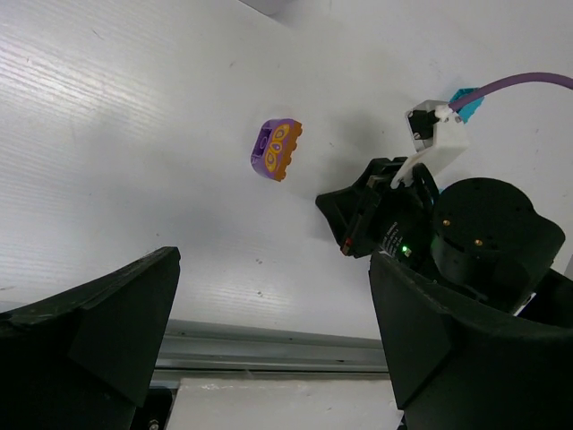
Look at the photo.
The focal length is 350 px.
**Question:** The purple-and-brown lego at pixel [275, 145] — how far ahead of the fingertips along the approach axis?
(a) 19.6cm
(b) 38.7cm
**Answer:** a

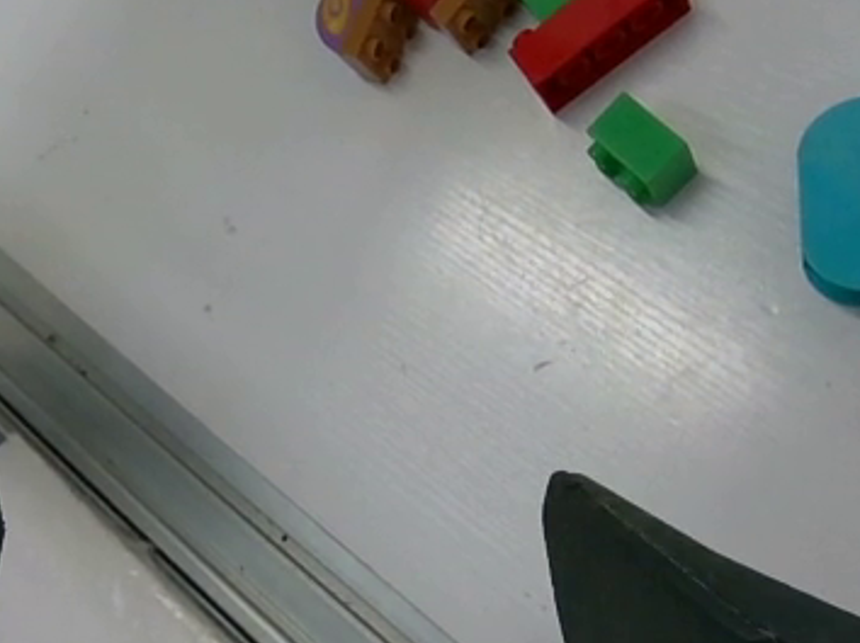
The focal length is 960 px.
**Question:** The small green brick at pixel [637, 149] — how far ahead of the fingertips along the approach axis?
(a) 39.8cm
(b) 165.4cm
(c) 81.1cm
(d) 19.5cm
**Answer:** d

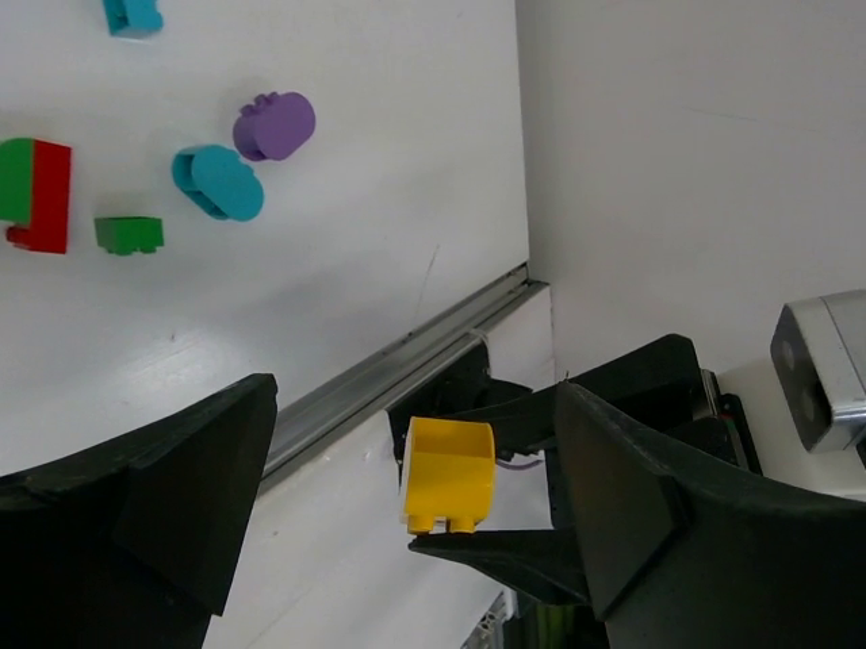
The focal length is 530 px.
**Question:** The yellow lego at pixel [449, 467] — how far ahead of the fingertips along the approach axis?
**Answer:** 0.5cm

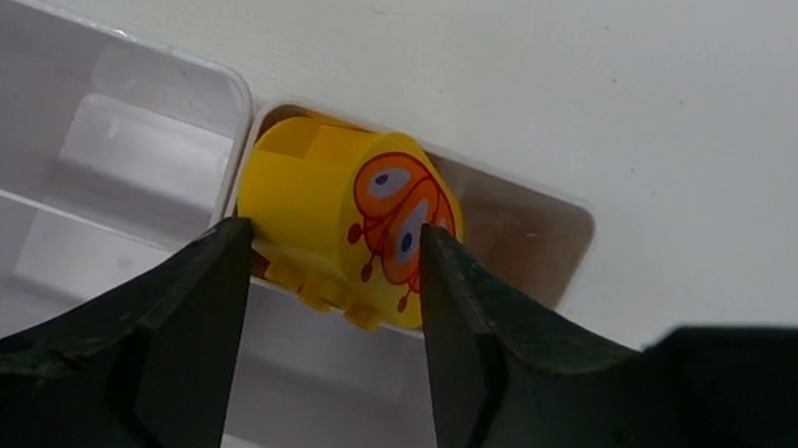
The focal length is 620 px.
**Question:** The white divided tray at pixel [51, 152] — how far ahead of the fingertips along the approach axis?
(a) 9.1cm
(b) 13.2cm
(c) 19.1cm
**Answer:** a

